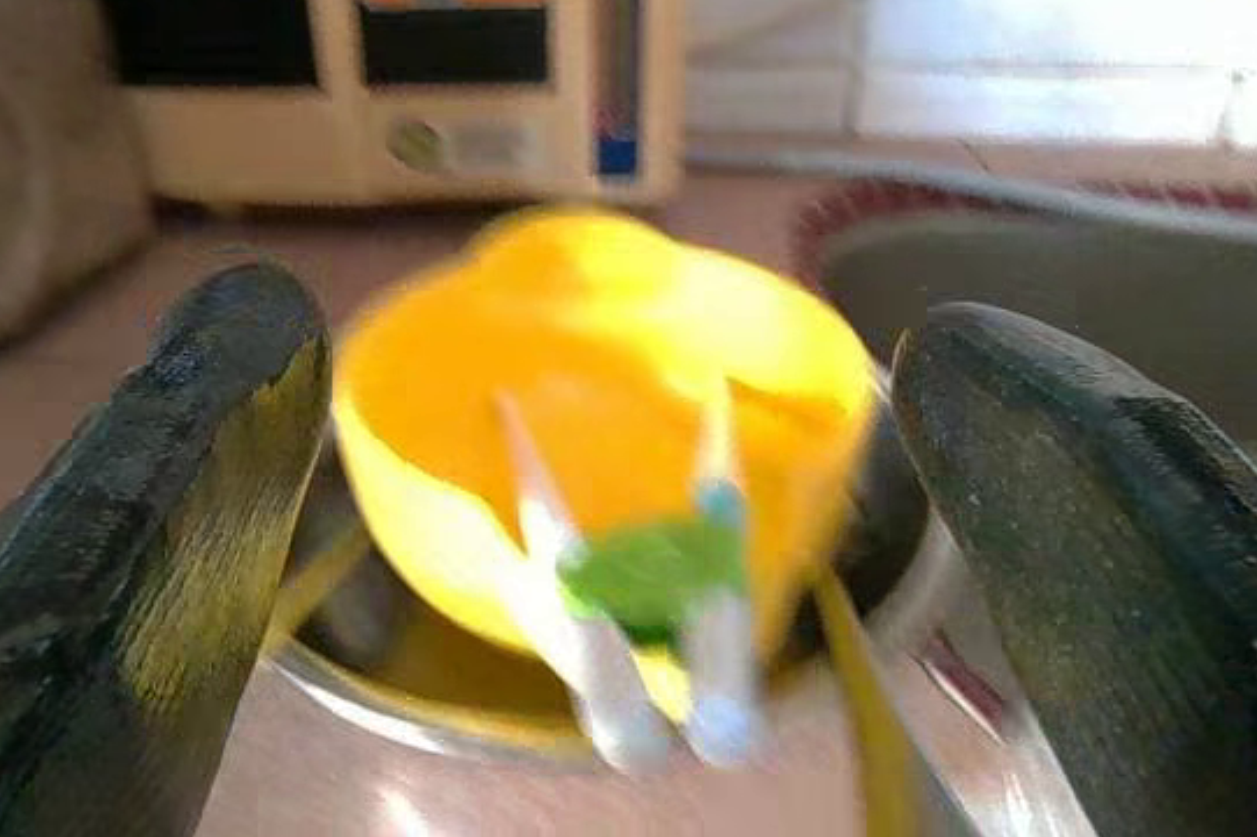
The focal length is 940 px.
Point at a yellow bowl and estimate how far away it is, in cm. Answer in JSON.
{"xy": [579, 312], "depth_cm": 24.7}
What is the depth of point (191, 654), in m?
0.07
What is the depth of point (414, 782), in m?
0.17
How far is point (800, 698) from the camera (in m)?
0.16
